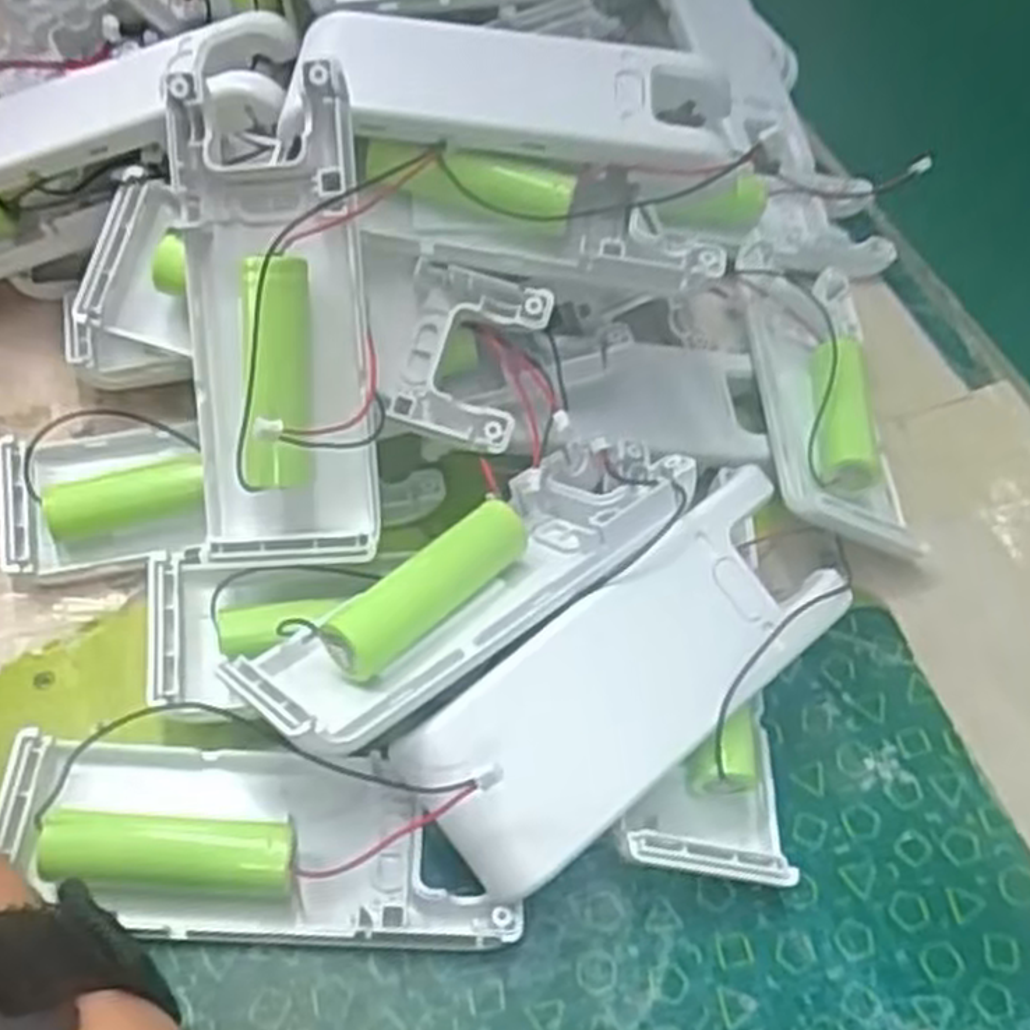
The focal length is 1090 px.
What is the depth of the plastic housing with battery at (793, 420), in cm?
30.0
